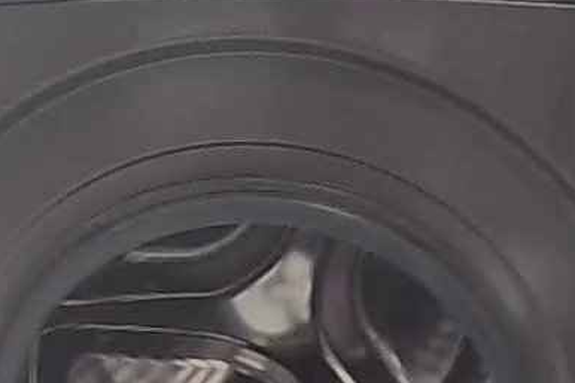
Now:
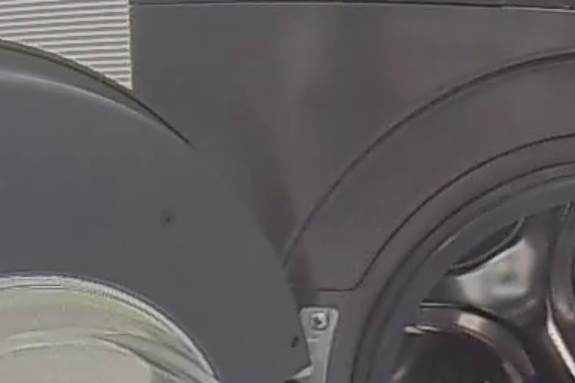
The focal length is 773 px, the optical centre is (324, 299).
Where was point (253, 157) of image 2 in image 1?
out of view
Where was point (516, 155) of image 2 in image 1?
[117, 177]
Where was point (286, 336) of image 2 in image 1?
out of view
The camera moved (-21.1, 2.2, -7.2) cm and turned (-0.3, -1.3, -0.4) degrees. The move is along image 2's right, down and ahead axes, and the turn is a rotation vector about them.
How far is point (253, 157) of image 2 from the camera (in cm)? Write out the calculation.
Match in image 1: out of view, so can't triangulate
Estimated depth: about 45.1 cm
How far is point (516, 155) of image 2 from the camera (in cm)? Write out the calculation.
Match in image 1: (117, 177)
Lens distortion: small
Without the rotation = (117, 177) rotated by (0.3, 1.3, 0.4) degrees = (136, 172)
Disparity in x = 136 - 516 = -380 px
Pixels from centre = 136 - 324 = -188 px
Depth = (focal length * move right - pixels from centre * move ahead) / disparity = (773 * (-21.1) - (-188) * (-7.2)) / (-380) = (-16310.3 - 1353.6) / (-380) = -17663.9 / (-380) = 46.5 cm
